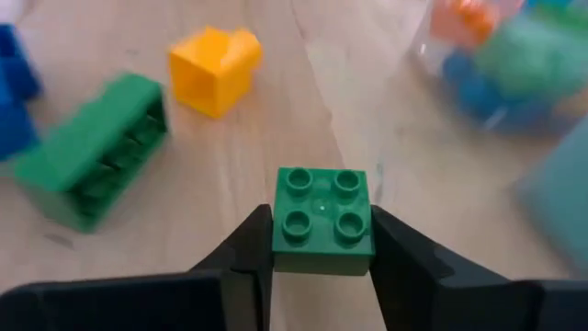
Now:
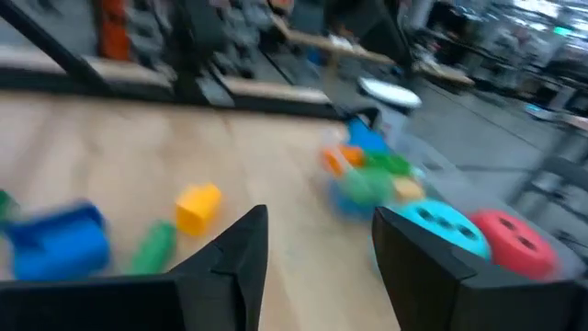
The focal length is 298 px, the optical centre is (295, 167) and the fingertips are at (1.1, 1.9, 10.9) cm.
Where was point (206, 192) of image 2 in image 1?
[234, 39]
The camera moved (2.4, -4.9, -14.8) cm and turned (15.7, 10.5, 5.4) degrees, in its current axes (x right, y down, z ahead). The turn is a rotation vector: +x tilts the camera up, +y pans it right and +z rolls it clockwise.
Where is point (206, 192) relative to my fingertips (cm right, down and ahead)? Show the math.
Match in image 1: (234, 39)
Lens distortion: small
With the camera's turn undone = (234, 39) rotated by (-15.7, -10.5, -5.4) degrees = (173, 132)
Parallax in y = 132 - 192 = -60 px
Pixels from centre = 132 - 167 = -35 px
Depth = (focal length * move down - pixels from centre * move ahead) / parallax = (298 * (-4.9) - (-35) * (-14.8)) / (-60) = (-1460.2 - 518) / (-60) = -1978.2 / (-60) = 33.0 cm
Right of the camera = (x - centre x) * depth / focal length = (206 - 295) * 33.0 / 298 = -9.9 cm
Down from the camera = (y - centre y) * depth / focal length = (192 - 167) * 33.0 / 298 = 2.8 cm
Offset = (right, down, depth) - fingertips = (-9.9, 2.8, 33.0) - (1.1, 1.9, 10.9) = (-11.0, 0.9, 22.1) cm
Between the fingers? no
